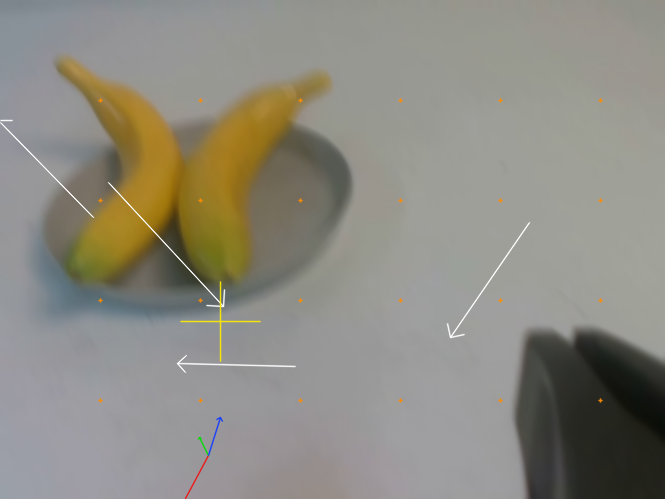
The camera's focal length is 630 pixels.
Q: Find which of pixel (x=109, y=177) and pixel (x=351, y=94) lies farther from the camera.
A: pixel (x=351, y=94)
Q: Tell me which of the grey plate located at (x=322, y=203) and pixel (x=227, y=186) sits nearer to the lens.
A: pixel (x=227, y=186)
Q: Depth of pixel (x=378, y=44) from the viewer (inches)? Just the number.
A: 25.4
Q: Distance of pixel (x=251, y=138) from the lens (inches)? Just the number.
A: 16.6
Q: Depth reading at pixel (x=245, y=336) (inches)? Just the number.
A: 13.5
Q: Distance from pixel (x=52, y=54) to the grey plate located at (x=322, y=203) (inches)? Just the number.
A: 16.3
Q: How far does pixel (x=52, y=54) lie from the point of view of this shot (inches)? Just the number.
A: 26.3
